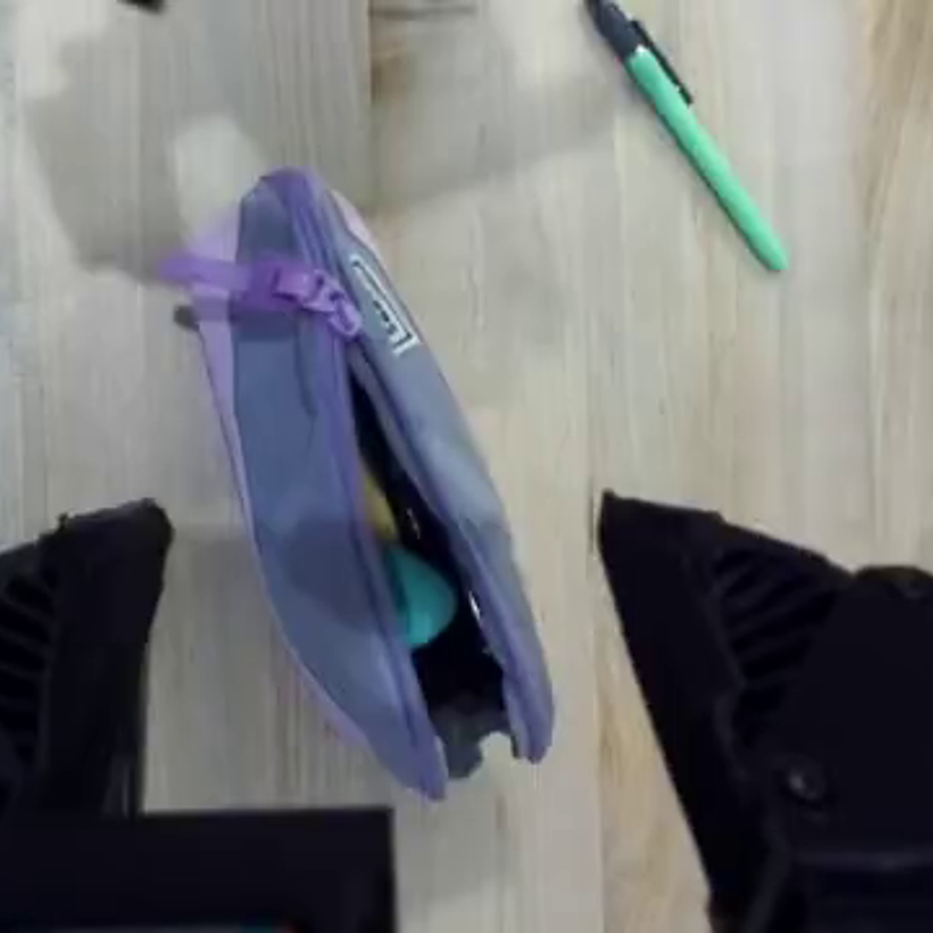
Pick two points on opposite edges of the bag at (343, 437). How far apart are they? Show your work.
Real span ≈ 22.4 cm
Endpoints: (252, 189), (467, 773)
Apparent span = √((467 - 252)² + (773 - 189)²) = 622 px
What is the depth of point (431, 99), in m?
0.391
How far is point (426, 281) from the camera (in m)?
0.389
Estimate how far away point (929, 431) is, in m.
0.435
